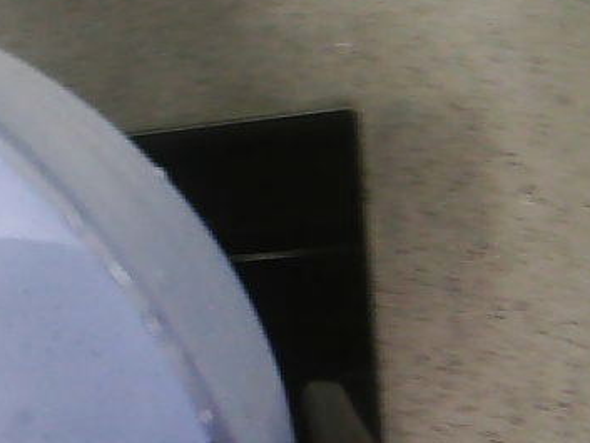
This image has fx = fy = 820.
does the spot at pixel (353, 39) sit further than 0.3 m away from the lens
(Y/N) Y
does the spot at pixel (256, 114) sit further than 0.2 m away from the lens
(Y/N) Y
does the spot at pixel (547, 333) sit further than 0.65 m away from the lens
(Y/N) N
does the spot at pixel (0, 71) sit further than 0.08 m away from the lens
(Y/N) Y
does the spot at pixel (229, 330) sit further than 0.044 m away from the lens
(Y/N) Y
